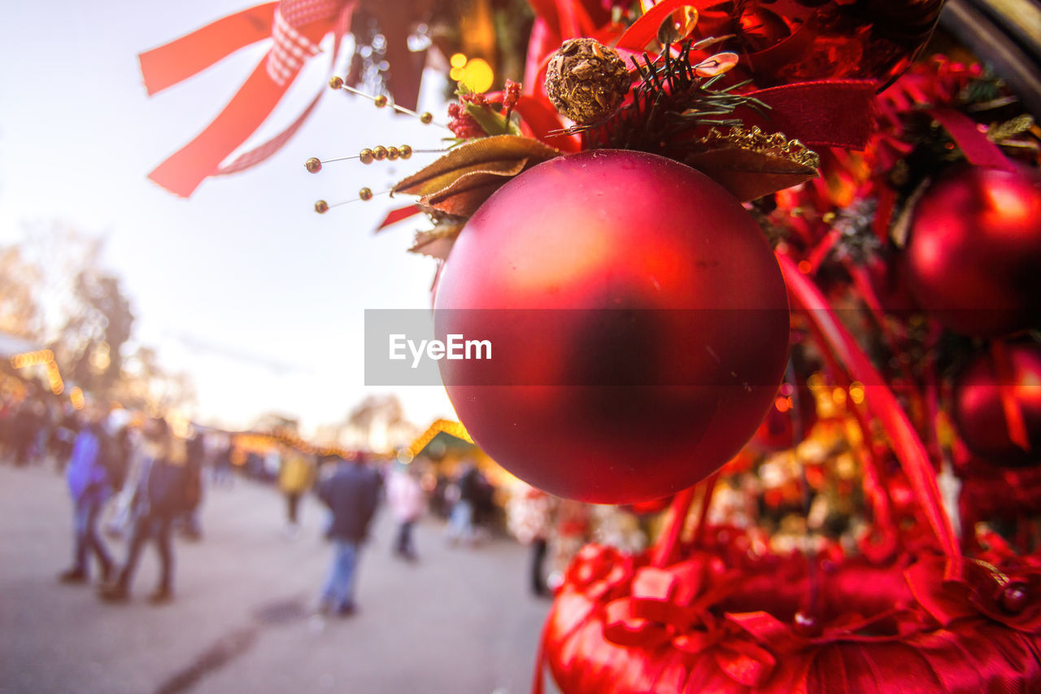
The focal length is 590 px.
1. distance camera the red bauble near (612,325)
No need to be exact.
about 126 mm
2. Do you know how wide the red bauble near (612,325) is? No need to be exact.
about 80 mm
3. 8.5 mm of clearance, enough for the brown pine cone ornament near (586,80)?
no
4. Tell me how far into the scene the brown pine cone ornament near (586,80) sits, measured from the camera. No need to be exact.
about 141 mm
